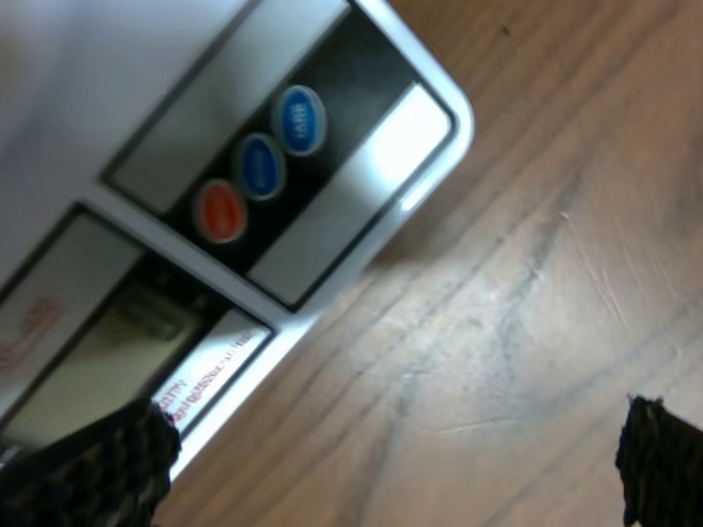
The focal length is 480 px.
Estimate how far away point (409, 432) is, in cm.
16.3
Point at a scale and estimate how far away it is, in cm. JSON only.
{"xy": [213, 174], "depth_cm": 11.0}
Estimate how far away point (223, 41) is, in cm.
10.2
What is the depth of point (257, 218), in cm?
11.6
